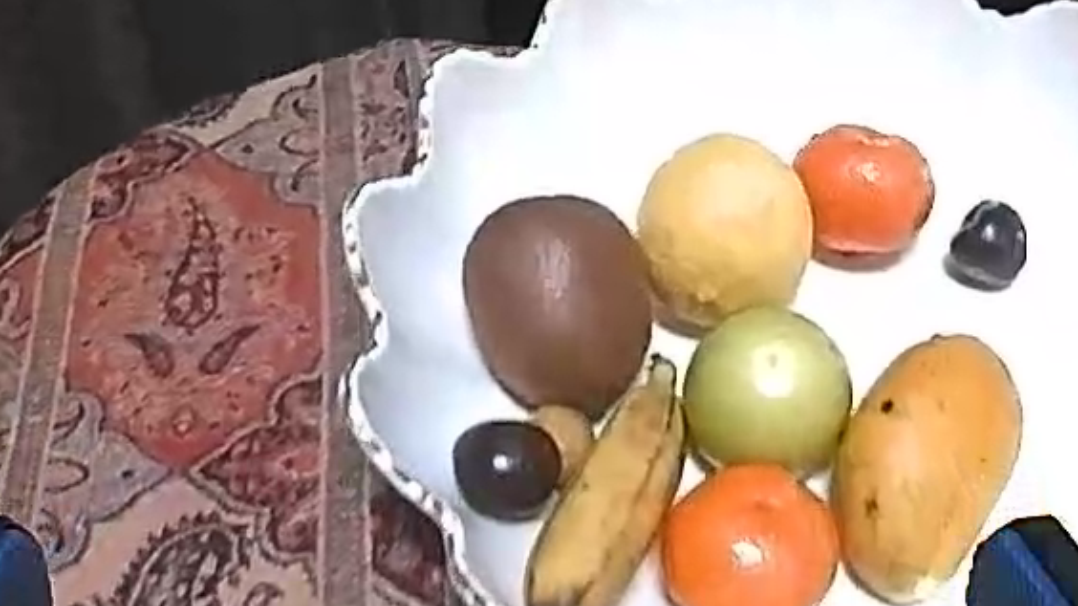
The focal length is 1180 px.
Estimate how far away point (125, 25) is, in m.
0.53
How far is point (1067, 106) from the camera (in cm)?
37.2
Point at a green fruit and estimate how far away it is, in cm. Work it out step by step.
Location: (771, 387)
Edge pixels: (685, 380), (853, 395)
Size in pixels = √((853 − 685)² + (395 − 380)²) = 169 px
Real size ≈ 4.6 cm
Depth = focal length × real size ÷ size in pixels = 1180 × 4.6 ÷ 169 = 32.1 cm
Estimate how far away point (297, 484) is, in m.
0.34
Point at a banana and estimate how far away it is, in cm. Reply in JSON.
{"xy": [601, 524], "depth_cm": 27.7}
